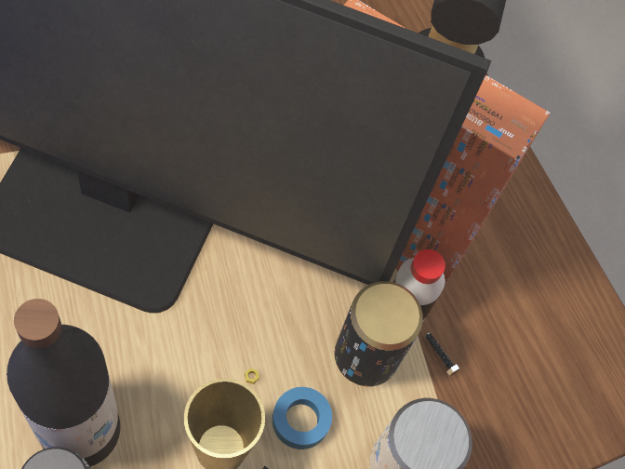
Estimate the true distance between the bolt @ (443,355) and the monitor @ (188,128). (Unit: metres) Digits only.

0.369

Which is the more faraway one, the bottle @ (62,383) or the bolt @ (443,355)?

bolt

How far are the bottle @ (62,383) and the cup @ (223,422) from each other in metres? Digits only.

0.244

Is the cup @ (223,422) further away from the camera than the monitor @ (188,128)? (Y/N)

Y

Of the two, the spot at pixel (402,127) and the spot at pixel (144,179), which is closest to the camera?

spot at pixel (402,127)

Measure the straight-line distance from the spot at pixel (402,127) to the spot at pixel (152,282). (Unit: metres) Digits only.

0.397

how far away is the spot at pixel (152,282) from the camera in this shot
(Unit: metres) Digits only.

1.017

